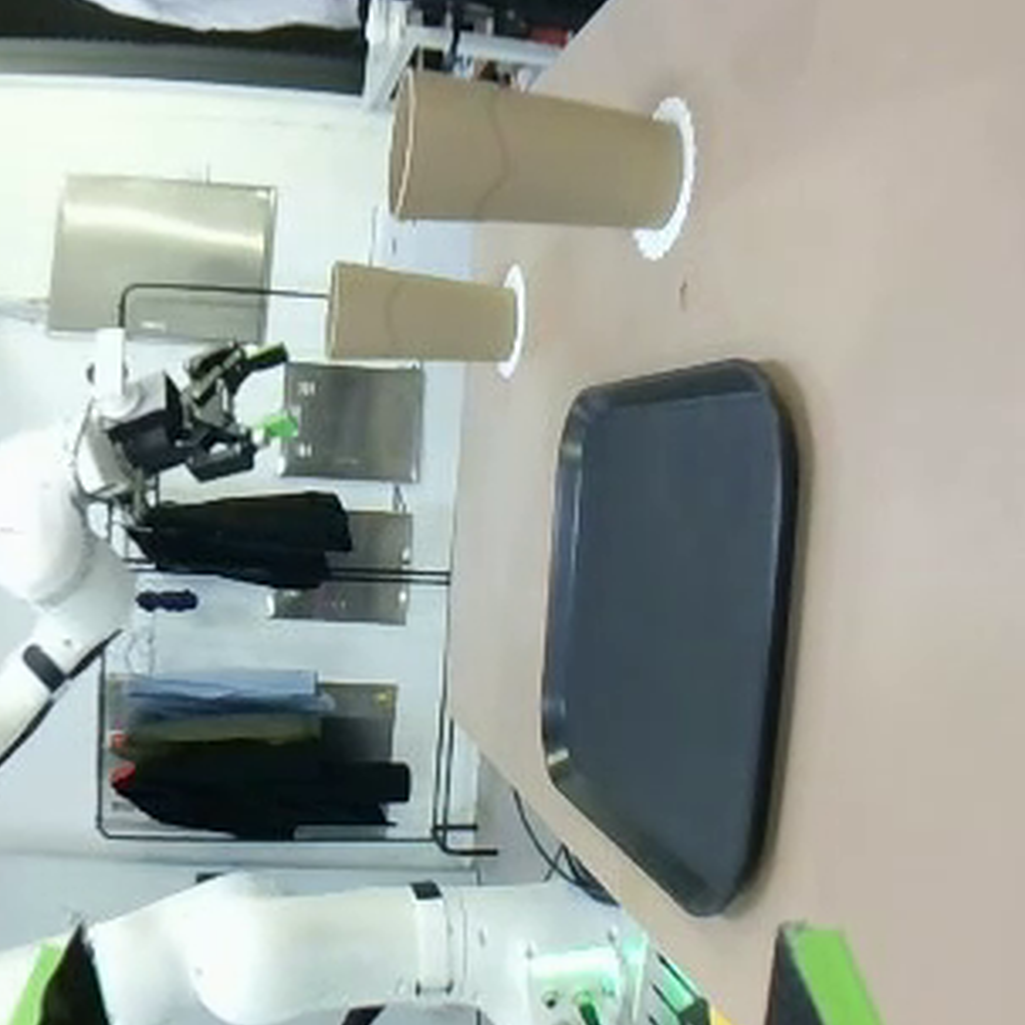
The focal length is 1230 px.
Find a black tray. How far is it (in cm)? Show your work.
Pixel: (664, 654)
Opposite edges: (651, 874), (684, 374)
Apparent size = √((684 − 651)² + (874 − 374)²) = 501 px
Real size ≈ 26.0 cm
Distance from the camera = focal length × real size ÷ apparent size = 1230 × 26.0 ÷ 501 = 63.8 cm
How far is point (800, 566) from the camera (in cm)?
50.9
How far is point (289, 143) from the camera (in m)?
4.321
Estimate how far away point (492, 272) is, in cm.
111.1
